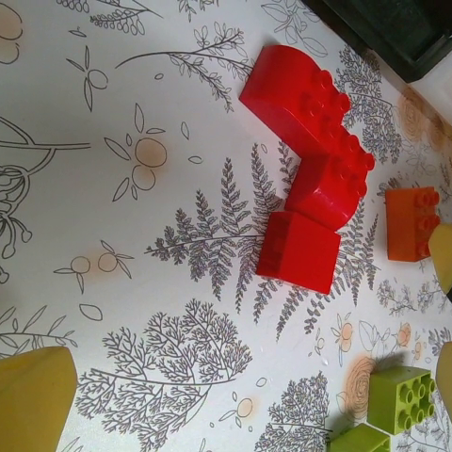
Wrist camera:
- Which way, left or right, is the correct direction to pan the camera to centre the black container at (411, 33)?
- Right
- Which thirds line would the black container at (411, 33) have to cross the centre of the frame to reach: right or left?
- Left
